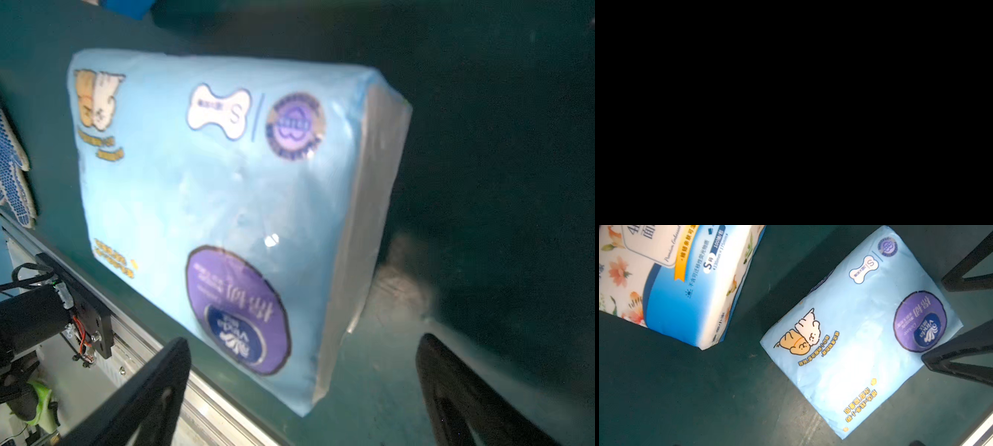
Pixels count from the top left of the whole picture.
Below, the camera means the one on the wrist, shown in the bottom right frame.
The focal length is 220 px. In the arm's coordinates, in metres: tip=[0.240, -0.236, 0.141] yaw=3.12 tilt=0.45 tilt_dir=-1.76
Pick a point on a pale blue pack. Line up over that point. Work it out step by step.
Pale blue pack: pixel (851, 331)
Where the gripper would land: (784, 367)
Error right in the picture ≈ 0.048 m
Error up in the picture ≈ 0.038 m
Picture right, in the arm's axes = (cos(yaw), sin(yaw)) = (cos(3.12), sin(3.12)) = (-1.000, 0.022)
Picture up, in the arm's axes = (-sin(yaw), cos(yaw)) = (-0.022, -1.000)
Move = error right × picture right + error up × picture up = 0.048 × (-1.000, 0.022) + 0.038 × (-0.022, -1.000) = (-0.049, -0.037) m
New position = tip + move = (0.240, -0.236) + (-0.049, -0.037) = (0.191, -0.273) m
Length of the move = √((-0.049)² + (-0.037)²) = 0.061 m
Lined up already (within 0.02 m)? 0.061 ≥ 0.02, so no
